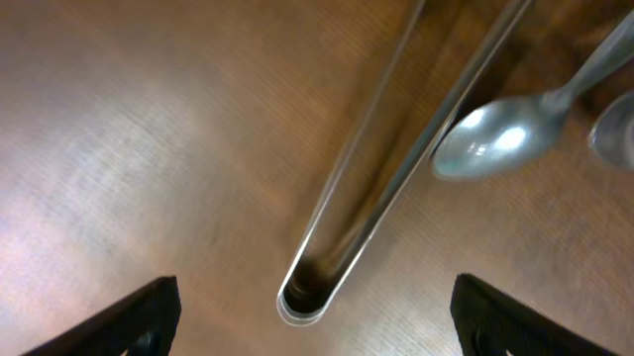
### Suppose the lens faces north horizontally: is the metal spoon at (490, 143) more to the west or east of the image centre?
east

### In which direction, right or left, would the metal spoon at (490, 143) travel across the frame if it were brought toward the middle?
left

